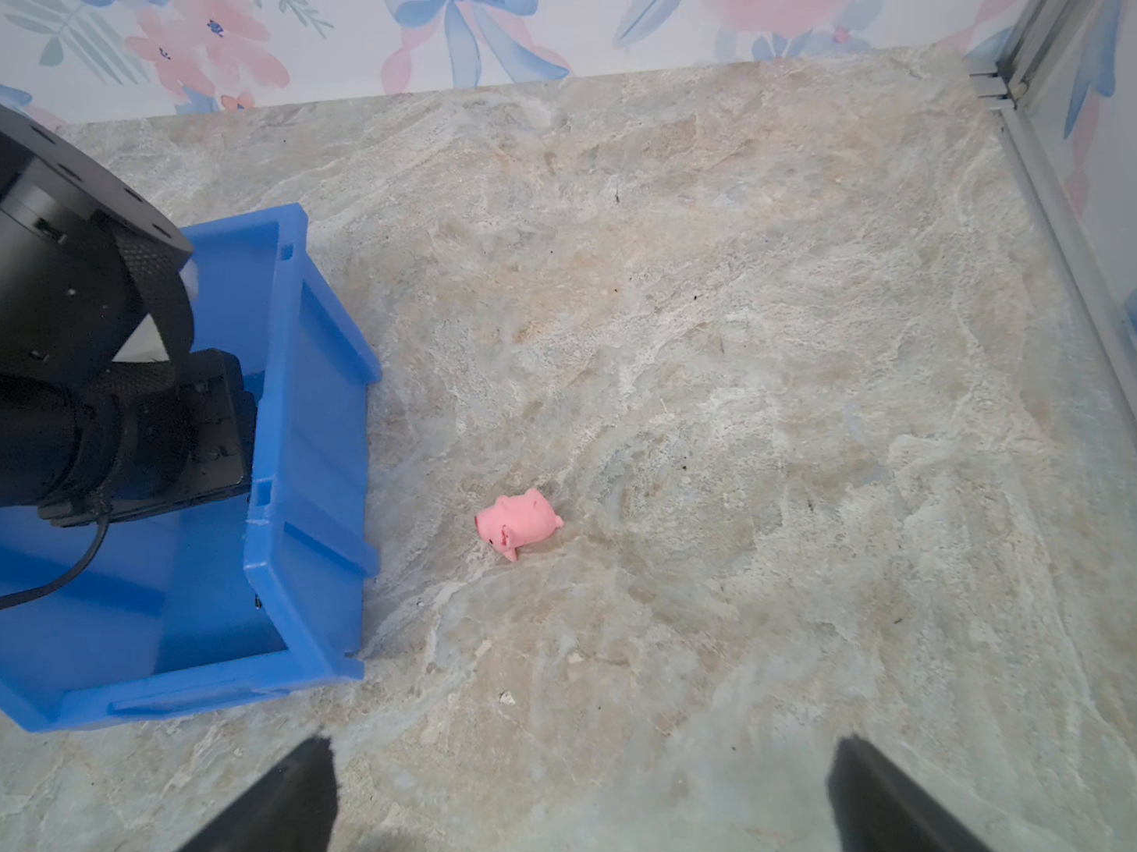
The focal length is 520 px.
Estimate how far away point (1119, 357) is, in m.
0.35
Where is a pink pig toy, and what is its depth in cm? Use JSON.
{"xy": [522, 518], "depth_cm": 30.2}
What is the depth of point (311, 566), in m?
0.26
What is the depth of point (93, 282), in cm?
17.0
